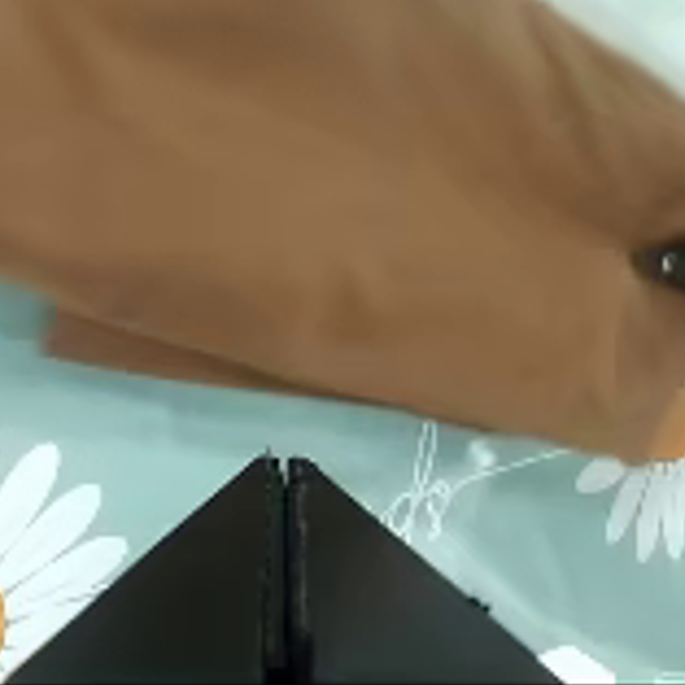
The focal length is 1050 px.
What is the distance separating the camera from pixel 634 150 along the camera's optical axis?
43.9cm

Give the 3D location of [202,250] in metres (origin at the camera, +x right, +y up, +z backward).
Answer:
(-0.045, 0.030, -0.336)

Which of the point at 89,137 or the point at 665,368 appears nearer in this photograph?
the point at 89,137

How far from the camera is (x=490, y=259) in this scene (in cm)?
40.4

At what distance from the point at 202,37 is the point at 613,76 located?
0.186 meters

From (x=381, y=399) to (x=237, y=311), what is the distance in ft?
0.223

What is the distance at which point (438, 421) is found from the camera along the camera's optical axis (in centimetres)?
39.8

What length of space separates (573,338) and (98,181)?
20.5cm

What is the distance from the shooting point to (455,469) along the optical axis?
1.322 feet

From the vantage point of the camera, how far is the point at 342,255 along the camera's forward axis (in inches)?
14.38

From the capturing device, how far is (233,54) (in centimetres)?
34.7

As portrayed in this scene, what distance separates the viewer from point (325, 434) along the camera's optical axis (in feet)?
1.215

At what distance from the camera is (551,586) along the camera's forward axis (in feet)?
1.414

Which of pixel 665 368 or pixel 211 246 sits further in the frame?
pixel 665 368

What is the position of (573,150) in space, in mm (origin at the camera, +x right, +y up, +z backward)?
(93, 77, -424)

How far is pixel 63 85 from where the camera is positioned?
314mm

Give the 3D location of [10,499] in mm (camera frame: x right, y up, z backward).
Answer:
(-99, -47, -311)

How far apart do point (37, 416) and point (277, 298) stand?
3.45 inches

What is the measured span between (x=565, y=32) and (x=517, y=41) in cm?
2.8

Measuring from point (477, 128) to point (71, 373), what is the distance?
0.599 ft

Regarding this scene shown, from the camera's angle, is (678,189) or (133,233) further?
(678,189)
